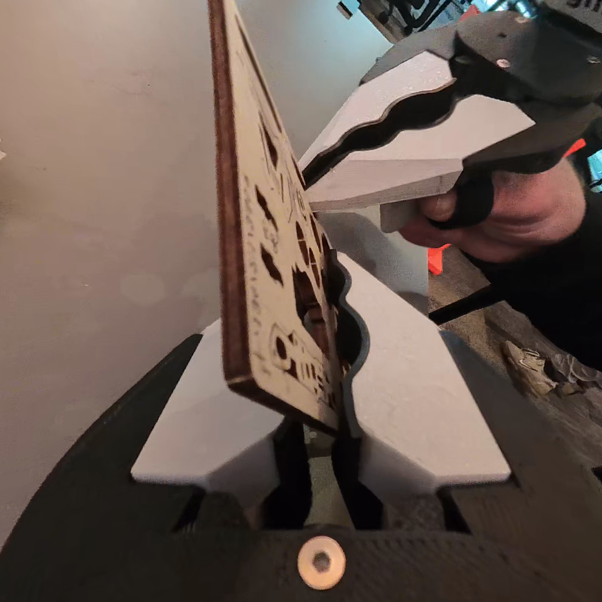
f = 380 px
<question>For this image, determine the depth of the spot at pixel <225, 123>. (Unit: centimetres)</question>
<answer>6.1 cm</answer>
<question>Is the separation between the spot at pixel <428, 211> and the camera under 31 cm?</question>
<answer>Yes</answer>
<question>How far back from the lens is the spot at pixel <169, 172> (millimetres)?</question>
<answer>187 mm</answer>
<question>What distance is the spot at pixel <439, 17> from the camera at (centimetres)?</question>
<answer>394.1 cm</answer>
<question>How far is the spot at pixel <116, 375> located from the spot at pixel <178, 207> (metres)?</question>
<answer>0.082 m</answer>
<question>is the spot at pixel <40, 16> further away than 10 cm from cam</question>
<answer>Yes</answer>
